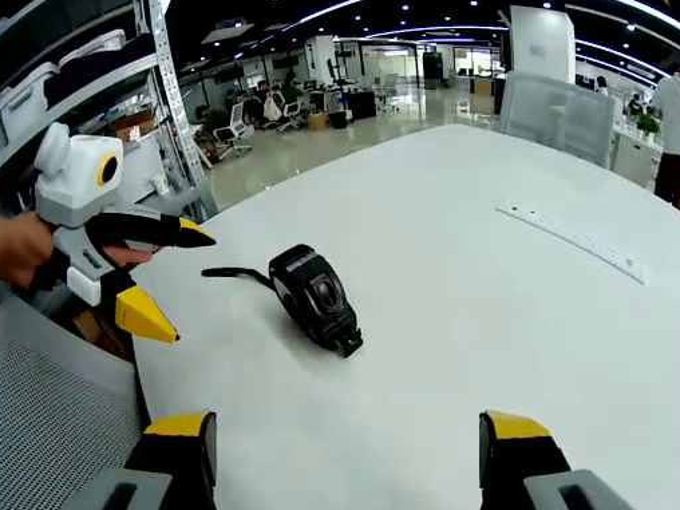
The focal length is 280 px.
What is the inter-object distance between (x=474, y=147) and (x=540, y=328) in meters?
0.631

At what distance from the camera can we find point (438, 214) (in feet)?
1.433

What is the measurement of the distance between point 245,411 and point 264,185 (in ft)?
9.842

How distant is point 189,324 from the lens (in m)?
0.324

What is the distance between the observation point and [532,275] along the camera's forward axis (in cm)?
30.1

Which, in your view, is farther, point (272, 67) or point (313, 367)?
point (272, 67)

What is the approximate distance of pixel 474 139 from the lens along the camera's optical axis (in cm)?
77.9

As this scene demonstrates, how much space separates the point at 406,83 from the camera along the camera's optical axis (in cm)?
528.8

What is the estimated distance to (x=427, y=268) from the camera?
1.116 ft

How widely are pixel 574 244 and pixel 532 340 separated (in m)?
0.227

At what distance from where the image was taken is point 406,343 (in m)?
0.259

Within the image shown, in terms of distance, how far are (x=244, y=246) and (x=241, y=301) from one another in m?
0.133

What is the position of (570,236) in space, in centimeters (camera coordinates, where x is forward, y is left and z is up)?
(35.0, -37.4, 4.2)

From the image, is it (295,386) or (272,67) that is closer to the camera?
(295,386)

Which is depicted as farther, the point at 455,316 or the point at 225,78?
the point at 225,78

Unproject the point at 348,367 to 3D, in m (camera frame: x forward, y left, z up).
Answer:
(0.248, -0.008, -0.104)

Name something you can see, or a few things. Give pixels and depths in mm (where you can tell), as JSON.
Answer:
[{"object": "tape measure", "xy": [317, 296], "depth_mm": 244}, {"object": "mesh chair", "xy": [36, 423]}]

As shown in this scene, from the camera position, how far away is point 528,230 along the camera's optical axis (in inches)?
14.75
